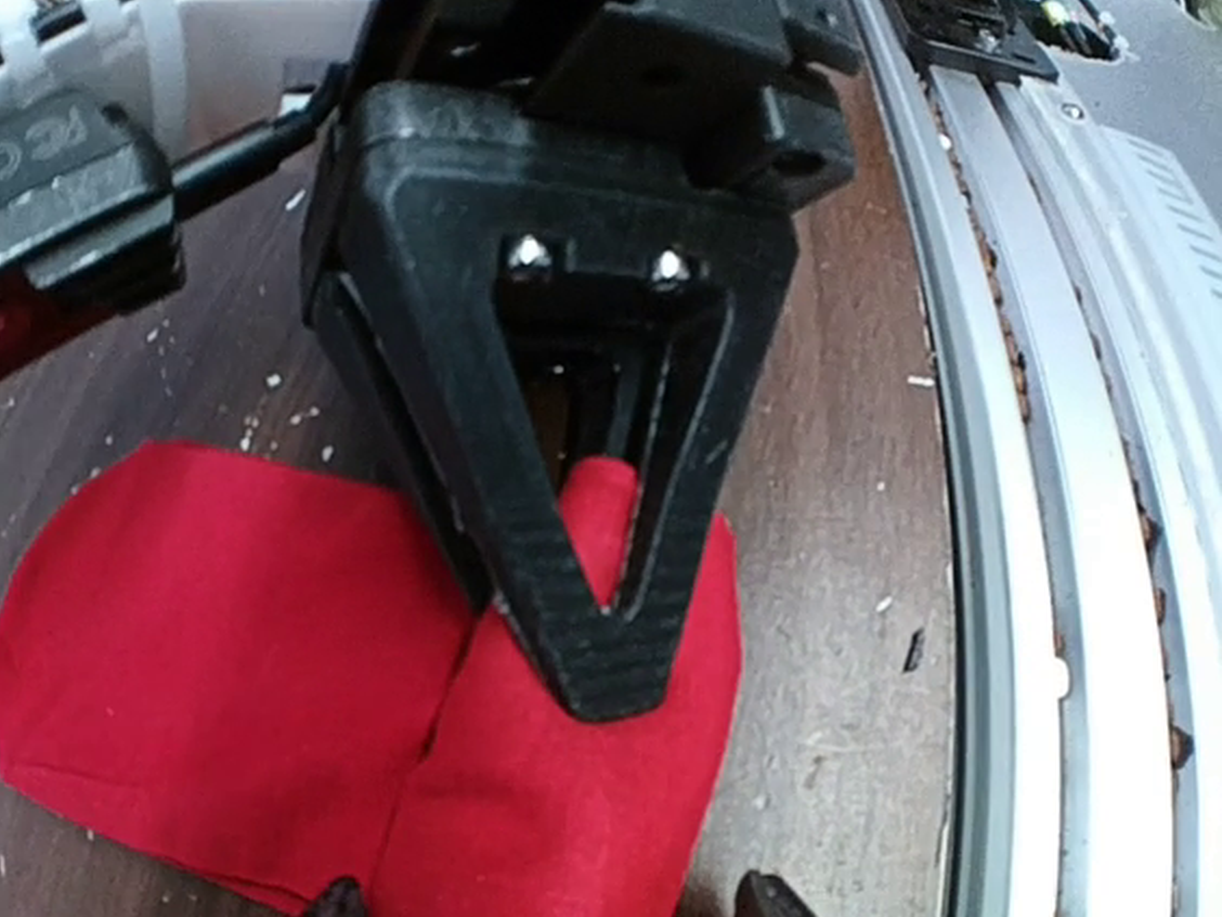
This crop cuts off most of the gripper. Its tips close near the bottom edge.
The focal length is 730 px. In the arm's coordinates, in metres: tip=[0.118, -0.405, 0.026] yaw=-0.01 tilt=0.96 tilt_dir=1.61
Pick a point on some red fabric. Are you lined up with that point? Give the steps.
Red fabric: at (232, 686)
Where the gripper would land if lowered straight down: (555, 910)
Offset right in the picture ≈ -0.061 m
Offset up in the picture ≈ 0.036 m
Picture right, in the arm's axes = (cos(yaw), sin(yaw)) = (cos(-0.01), sin(-0.01)) = (1.000, -0.010)
Picture up, in the arm's axes = (-sin(yaw), cos(yaw)) = (0.010, 1.000)
Move = offset right × picture right + offset up × picture up = -0.061 × (1.000, -0.010) + 0.036 × (0.010, 1.000) = (-0.061, 0.037) m
Target = tip + move = (0.118, -0.405) + (-0.061, 0.037) = (0.057, -0.368) m
Length of the move = √((-0.061)² + 0.037²) = 0.071 m
Lined up (within 0.02 m)? 0.071 ≥ 0.02, so no
